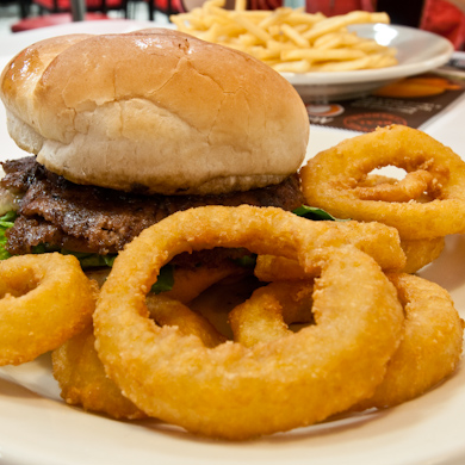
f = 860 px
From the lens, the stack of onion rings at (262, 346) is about 24.9 centimetres away.
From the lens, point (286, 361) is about 24.1 centimetres away.
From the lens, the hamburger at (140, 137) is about 30.5 centimetres away.
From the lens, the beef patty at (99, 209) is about 31.7 centimetres away.
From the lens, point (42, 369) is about 29.0 centimetres away.
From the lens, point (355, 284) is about 25.7 centimetres away.
